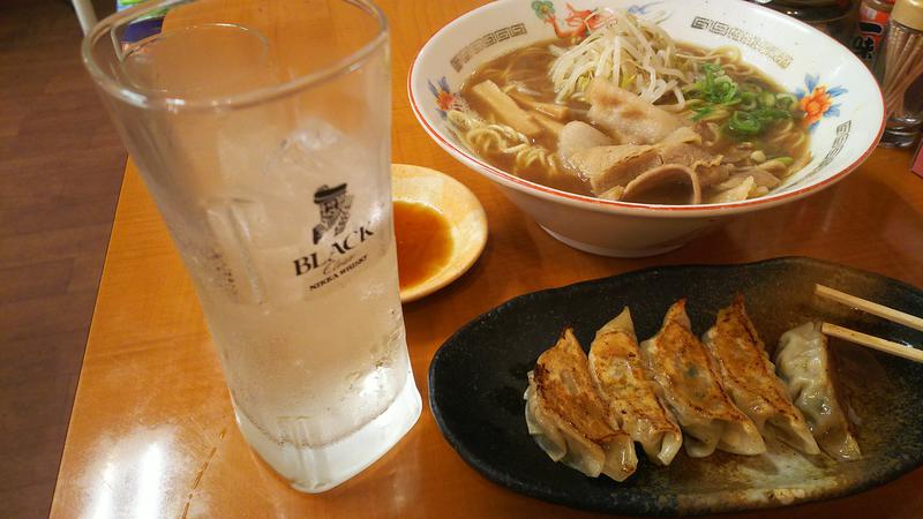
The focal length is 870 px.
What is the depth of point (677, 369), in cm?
38.5
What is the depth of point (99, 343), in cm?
42.1
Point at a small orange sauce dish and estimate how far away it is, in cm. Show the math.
Pixel: (434, 230)
Edges: (429, 168), (436, 290)
Size in pixels = √((436 − 429)² + (290 − 168)²) = 122 px
Physical size ≈ 6.5 cm
Depth = focal length × physical size ÷ size in pixels = 870 × 6.5 ÷ 122 = 46.4 cm
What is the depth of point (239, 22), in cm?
32.3
